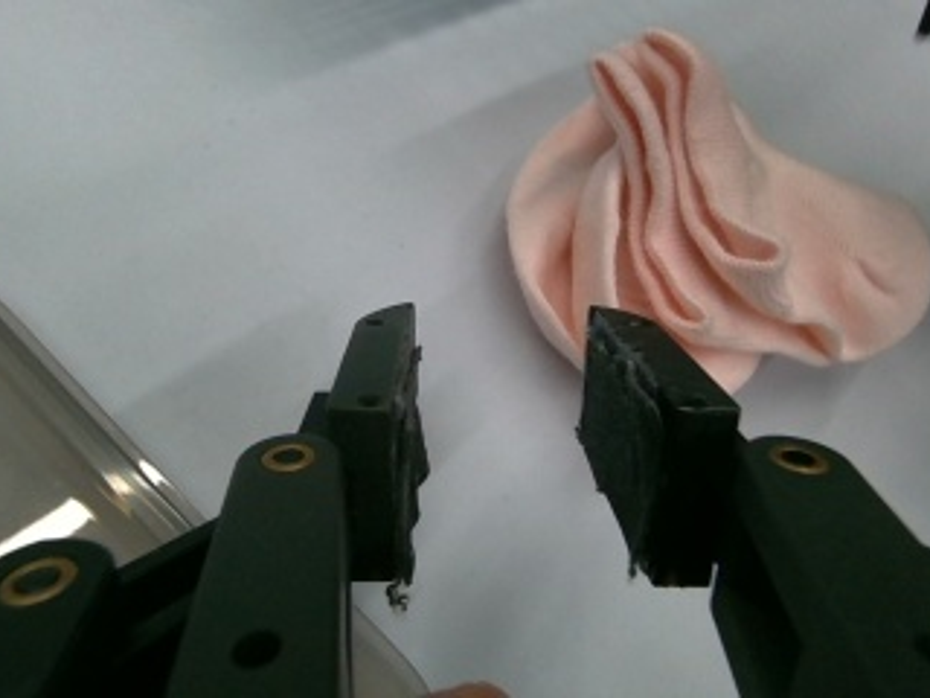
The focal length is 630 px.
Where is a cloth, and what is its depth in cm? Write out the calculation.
Location: (675, 225)
Endpoints: (543, 136), (841, 360)
Apparent size = sqrt((841 - 543)**2 + (360 - 136)**2) = 373 px
True size ~ 8.9 cm
Distance from the camera = focal length * true size / apparent size = 630 * 8.9 / 373 = 15.0 cm
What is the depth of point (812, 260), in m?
0.148
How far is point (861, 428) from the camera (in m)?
0.173
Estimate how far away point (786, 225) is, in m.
0.149
